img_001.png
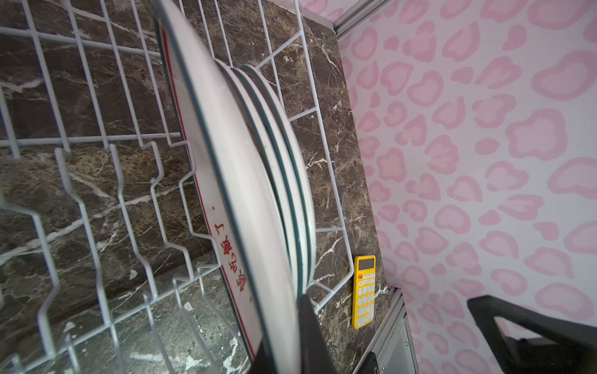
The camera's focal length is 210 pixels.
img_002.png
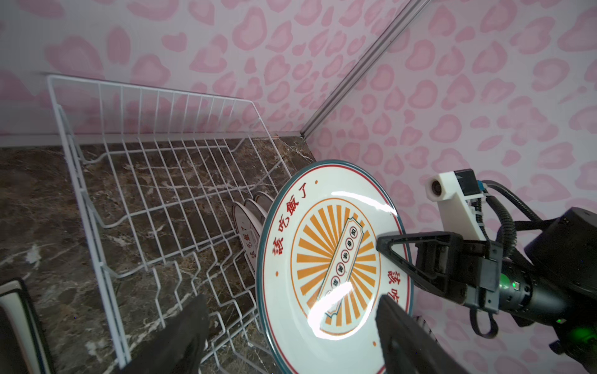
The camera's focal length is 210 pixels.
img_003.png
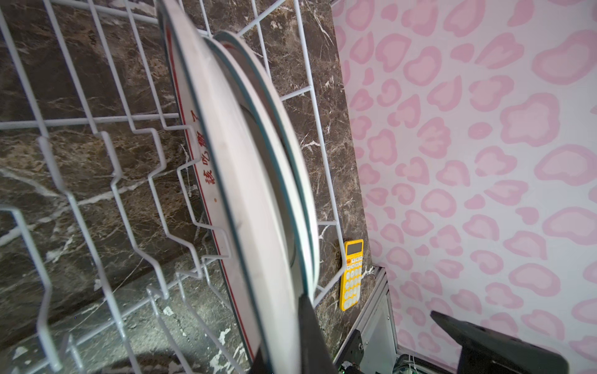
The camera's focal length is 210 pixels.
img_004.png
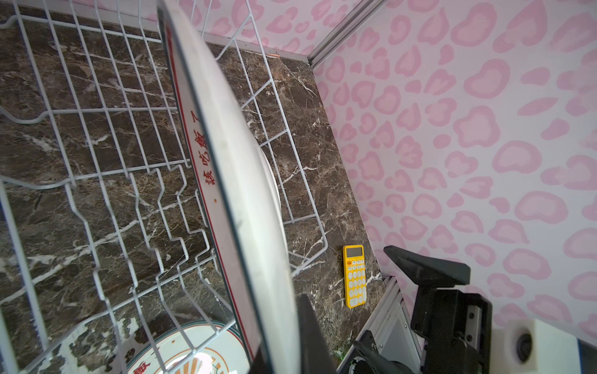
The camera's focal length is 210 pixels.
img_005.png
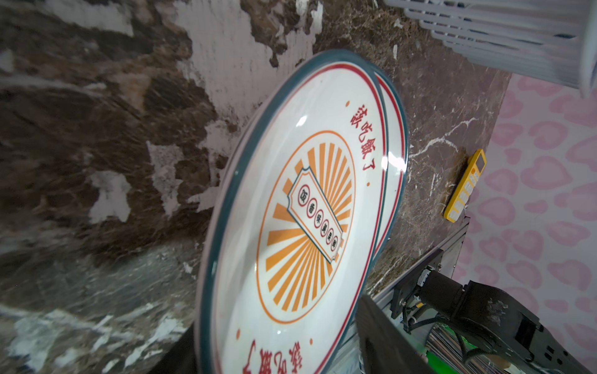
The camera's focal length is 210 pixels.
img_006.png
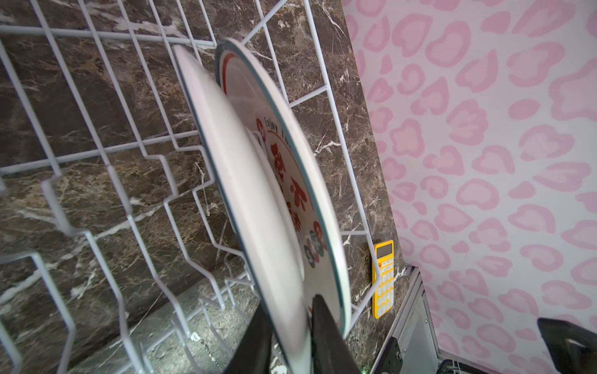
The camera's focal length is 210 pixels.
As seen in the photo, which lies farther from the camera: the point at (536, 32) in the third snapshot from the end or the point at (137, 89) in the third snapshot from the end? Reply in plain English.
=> I think the point at (536, 32) in the third snapshot from the end.
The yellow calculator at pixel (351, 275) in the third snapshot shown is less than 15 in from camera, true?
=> No
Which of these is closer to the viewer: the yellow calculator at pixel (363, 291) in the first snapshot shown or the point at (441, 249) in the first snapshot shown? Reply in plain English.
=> I'd say the yellow calculator at pixel (363, 291) in the first snapshot shown.
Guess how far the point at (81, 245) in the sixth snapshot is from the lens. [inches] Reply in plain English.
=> Depth: 6.4 in.
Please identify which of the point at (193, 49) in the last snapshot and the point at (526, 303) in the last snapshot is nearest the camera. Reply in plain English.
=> The point at (193, 49) in the last snapshot.
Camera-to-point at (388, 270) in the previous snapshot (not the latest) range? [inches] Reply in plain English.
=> Estimated at 12.8 in.
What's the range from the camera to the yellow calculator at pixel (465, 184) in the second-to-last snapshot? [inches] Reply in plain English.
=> The yellow calculator at pixel (465, 184) in the second-to-last snapshot sits about 16.3 in away.
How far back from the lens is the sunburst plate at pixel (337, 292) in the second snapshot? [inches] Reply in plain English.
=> Approximately 8.2 in.
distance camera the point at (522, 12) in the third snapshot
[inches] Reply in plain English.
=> It's about 14.1 in away.
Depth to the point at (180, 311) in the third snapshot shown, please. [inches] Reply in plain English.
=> Looks like 8.9 in.
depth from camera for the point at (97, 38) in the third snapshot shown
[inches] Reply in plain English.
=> The depth is 7.2 in.
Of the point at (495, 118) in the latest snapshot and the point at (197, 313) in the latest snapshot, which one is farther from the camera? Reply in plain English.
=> The point at (495, 118) in the latest snapshot, it's more distant.
